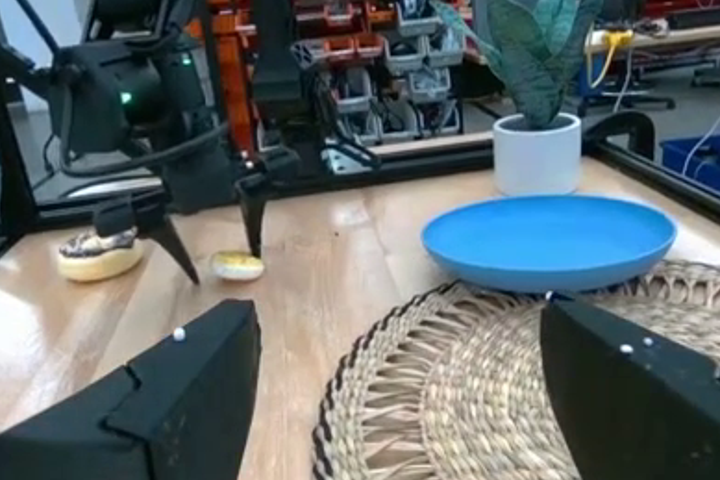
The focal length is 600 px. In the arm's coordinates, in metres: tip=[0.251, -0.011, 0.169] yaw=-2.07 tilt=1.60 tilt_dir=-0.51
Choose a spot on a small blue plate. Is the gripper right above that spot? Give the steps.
Small blue plate: pixel (526, 243)
Spot straight below the gripper: below the image
Offset right in the image ≈ 0.131 m
Offset up in the image ≈ 0.386 m
Image right, in the arm's axes = (cos(yaw), sin(yaw)) = (cos(-2.07), sin(-2.07)) = (-0.479, -0.878)
Image up, in the arm's axes = (-sin(yaw), cos(yaw)) = (0.878, -0.479)
Move = offset right · image right + offset up · image up = 0.131 · (-0.479, -0.878) + 0.386 · (0.878, -0.479) = (0.276, -0.300) m
Goal = tip + move = (0.251, -0.011) + (0.276, -0.300) = (0.527, -0.311) m
Length of the move = √(0.276² + (-0.300)²) = 0.408 m
Lined up (within 0.02 m)? 0.408 ≥ 0.02, so no
